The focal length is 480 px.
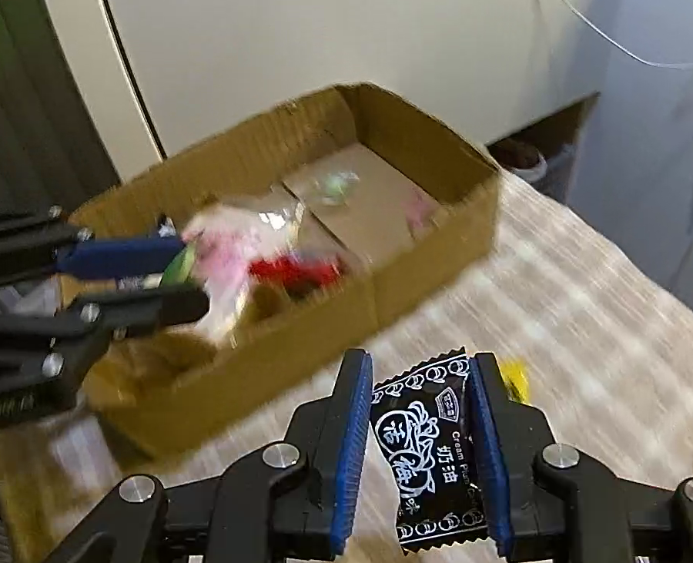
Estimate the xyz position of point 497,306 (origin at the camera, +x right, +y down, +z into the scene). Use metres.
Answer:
(0.089, 0.015, 0.272)

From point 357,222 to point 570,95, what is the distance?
0.475 m

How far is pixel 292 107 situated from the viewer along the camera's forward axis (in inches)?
13.38

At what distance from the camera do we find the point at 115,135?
0.318m

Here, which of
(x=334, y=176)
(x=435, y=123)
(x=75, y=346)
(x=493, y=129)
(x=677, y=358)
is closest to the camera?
(x=75, y=346)

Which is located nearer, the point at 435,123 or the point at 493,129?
the point at 435,123

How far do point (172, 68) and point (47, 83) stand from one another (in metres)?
0.165

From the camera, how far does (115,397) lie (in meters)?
0.231

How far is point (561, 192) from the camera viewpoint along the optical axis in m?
0.803

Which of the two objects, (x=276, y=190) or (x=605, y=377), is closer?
(x=605, y=377)

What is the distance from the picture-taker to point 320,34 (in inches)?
14.27

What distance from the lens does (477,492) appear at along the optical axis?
0.103 meters

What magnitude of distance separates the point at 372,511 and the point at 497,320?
0.427 feet

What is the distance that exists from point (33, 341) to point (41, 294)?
0.252 metres

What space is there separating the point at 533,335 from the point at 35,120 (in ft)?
1.565

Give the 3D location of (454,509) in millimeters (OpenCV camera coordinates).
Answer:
(24, 56, 103)

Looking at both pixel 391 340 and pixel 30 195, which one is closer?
pixel 391 340

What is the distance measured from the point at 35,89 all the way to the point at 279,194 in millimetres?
278

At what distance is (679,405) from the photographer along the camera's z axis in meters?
0.209

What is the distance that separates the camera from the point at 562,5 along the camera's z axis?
18.40 inches

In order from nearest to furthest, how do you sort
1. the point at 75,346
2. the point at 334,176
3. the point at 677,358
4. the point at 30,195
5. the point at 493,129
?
the point at 75,346
the point at 677,358
the point at 334,176
the point at 30,195
the point at 493,129

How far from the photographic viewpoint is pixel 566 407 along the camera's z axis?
0.740 feet

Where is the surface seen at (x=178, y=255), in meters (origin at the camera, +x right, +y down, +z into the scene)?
(-0.074, -0.010, 0.199)
